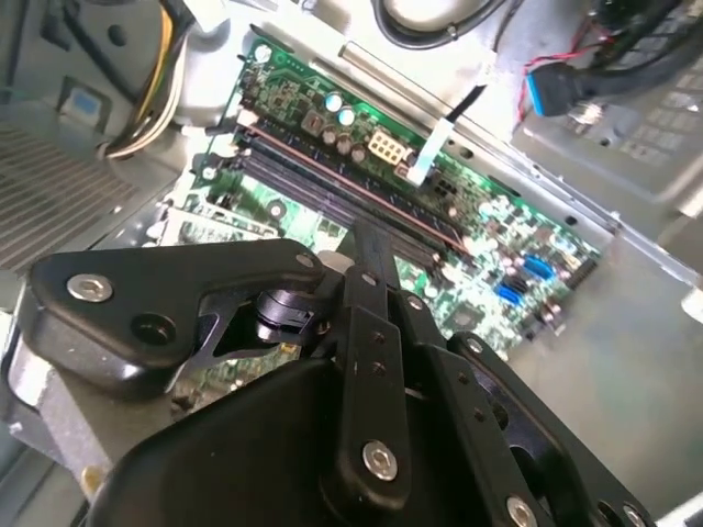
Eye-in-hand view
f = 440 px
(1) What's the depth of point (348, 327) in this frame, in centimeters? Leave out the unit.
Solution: 9.1
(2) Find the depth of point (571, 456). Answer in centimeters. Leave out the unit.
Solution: 8.8
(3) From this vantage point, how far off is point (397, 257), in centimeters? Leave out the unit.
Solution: 27.2
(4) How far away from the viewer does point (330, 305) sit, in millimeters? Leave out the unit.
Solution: 111
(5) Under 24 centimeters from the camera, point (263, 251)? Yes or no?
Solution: Yes
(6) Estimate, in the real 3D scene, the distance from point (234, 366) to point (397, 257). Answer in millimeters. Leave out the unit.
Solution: 148
